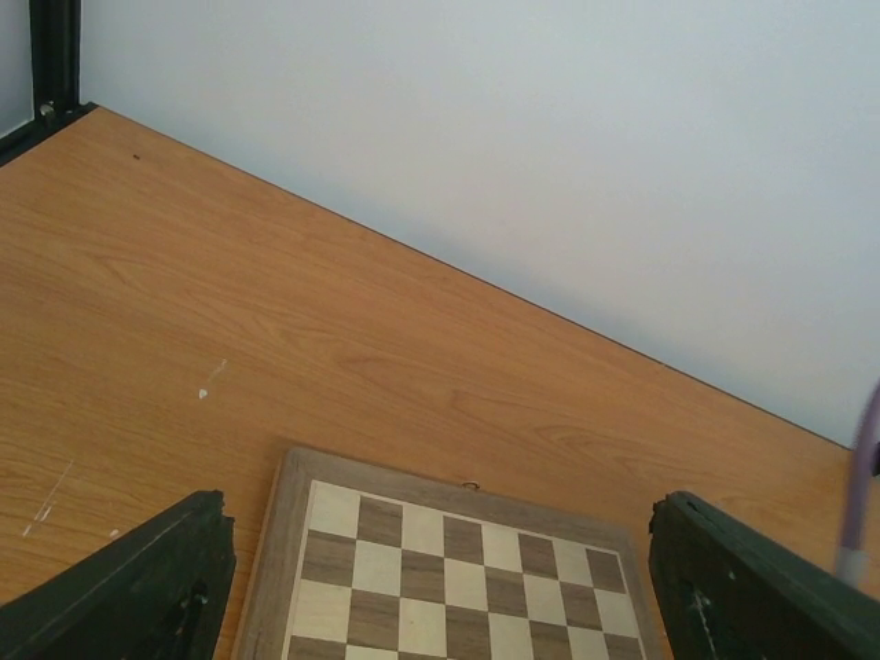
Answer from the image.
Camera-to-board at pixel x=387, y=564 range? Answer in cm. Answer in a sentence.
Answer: The board at pixel x=387, y=564 has a depth from the camera of 33 centimeters.
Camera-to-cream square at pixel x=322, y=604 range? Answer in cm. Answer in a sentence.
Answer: The cream square at pixel x=322, y=604 has a depth from the camera of 30 centimeters.
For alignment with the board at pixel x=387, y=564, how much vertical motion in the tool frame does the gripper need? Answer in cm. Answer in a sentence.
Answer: Measured in the wrist cam image, the board at pixel x=387, y=564's vertical distance from the end effector's aim line is 20 centimeters down.
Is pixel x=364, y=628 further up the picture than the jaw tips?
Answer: No.
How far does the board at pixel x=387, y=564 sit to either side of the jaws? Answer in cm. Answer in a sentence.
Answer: The TCP must translate sideways to align with the board at pixel x=387, y=564, by 3 centimeters left.
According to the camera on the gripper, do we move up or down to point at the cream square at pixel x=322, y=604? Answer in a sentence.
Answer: In this camera frame, the fingers aim at the cream square at pixel x=322, y=604 once they move down.
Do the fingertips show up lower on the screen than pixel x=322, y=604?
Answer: No.
